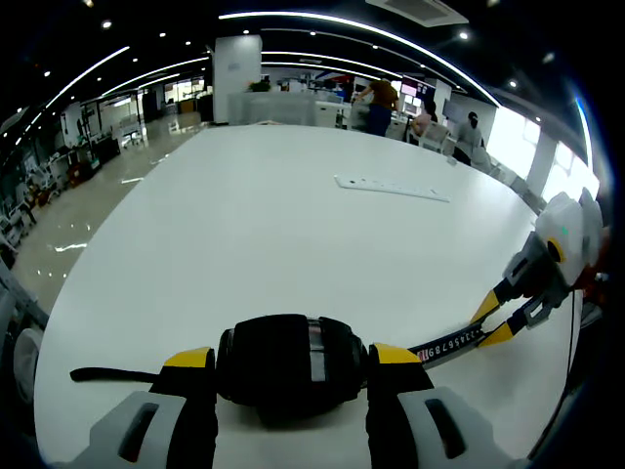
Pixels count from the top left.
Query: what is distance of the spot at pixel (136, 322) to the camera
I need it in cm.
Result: 15 centimetres
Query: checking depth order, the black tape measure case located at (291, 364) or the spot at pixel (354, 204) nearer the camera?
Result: The black tape measure case located at (291, 364)
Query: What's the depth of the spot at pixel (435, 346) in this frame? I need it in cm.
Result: 15 centimetres
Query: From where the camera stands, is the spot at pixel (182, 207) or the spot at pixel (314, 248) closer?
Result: The spot at pixel (314, 248)
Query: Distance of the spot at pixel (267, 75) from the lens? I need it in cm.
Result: 407 centimetres
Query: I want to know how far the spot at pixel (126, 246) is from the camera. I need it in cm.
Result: 22 centimetres
